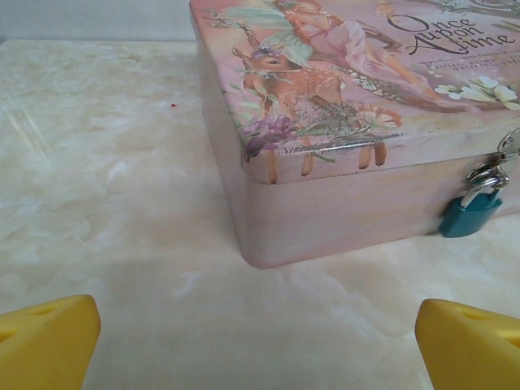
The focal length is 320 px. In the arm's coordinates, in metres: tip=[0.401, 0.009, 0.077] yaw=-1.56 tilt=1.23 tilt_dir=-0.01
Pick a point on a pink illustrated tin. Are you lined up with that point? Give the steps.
Pink illustrated tin: at (325, 122)
Spot straight below the gripper: (247, 377)
Offset right in the picture ≈ 0.025 m
Offset up in the picture ≈ 0.069 m
Picture right, in the arm's axes = (cos(yaw), sin(yaw)) = (cos(-1.56), sin(-1.56)) = (0.011, -1.000)
Picture up, in the arm's axes = (-sin(yaw), cos(yaw)) = (1.000, 0.011)
Move = offset right · picture right + offset up · picture up = 0.025 · (0.011, -1.000) + 0.069 · (1.000, 0.011) = (0.069, -0.024) m
Target = tip + move = (0.401, 0.009) + (0.069, -0.024) = (0.470, -0.015) m
Distance to move = √(0.069² + (-0.024)²) = 0.073 m
Lined up (within 0.02 m)? 0.073 ≥ 0.02, so no
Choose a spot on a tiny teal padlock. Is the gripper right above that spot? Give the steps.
Tiny teal padlock: at (470, 213)
Spot straight below the gripper: (247, 377)
Offset right in the picture ≈ 0.114 m
Offset up in the picture ≈ 0.071 m
Picture right, in the arm's axes = (cos(yaw), sin(yaw)) = (cos(-1.56), sin(-1.56)) = (0.011, -1.000)
Picture up, in the arm's axes = (-sin(yaw), cos(yaw)) = (1.000, 0.011)
Move = offset right · picture right + offset up · picture up = 0.114 · (0.011, -1.000) + 0.071 · (1.000, 0.011) = (0.072, -0.113) m
Target = tip + move = (0.401, 0.009) + (0.072, -0.113) = (0.473, -0.104) m
Distance to move = √(0.072² + (-0.113)²) = 0.134 m
Lined up (within 0.02 m)? 0.134 ≥ 0.02, so no
